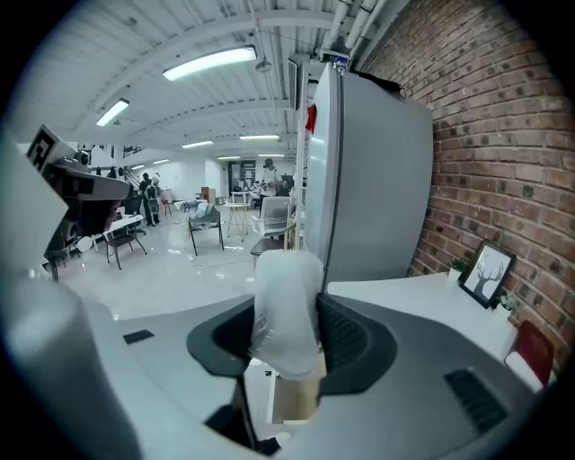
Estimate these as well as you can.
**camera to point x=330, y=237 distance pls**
approx. 0.524 m

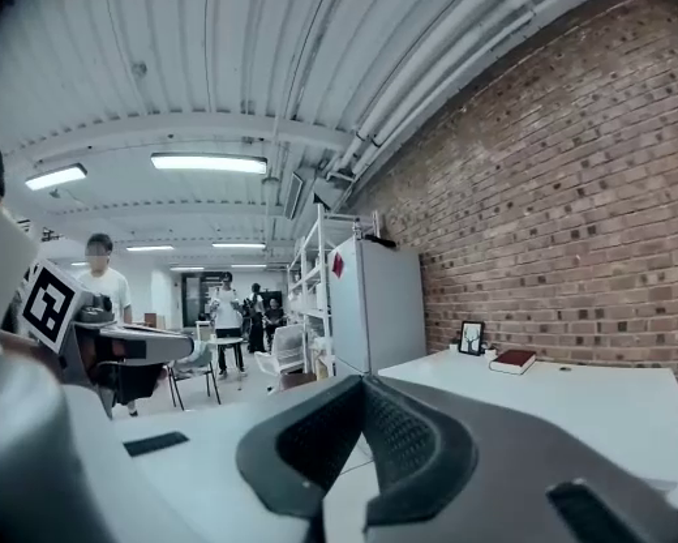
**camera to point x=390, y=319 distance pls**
approx. 1.229 m

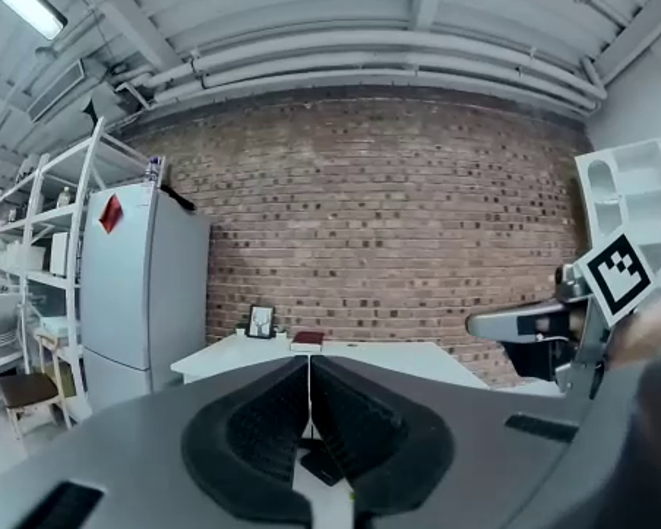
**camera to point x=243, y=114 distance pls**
approx. 1.411 m

